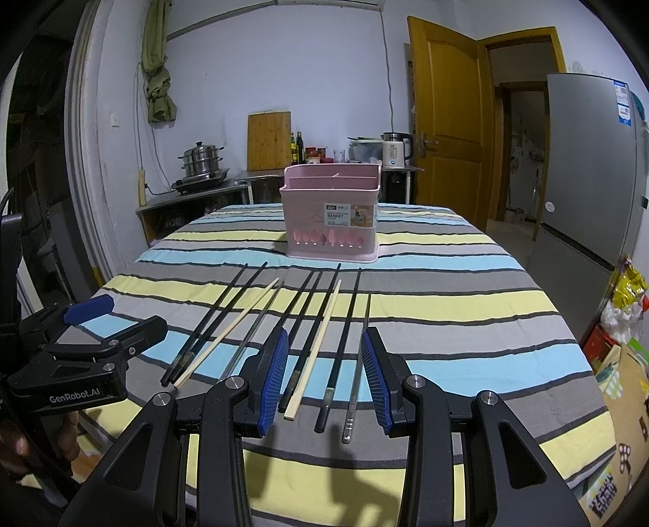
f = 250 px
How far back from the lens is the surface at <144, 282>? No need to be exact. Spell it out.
One foot.
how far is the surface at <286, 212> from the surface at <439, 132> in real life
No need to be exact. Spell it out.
Five feet.
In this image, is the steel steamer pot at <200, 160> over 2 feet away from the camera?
Yes.
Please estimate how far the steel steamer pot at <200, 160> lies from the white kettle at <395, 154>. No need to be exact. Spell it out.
Four feet.
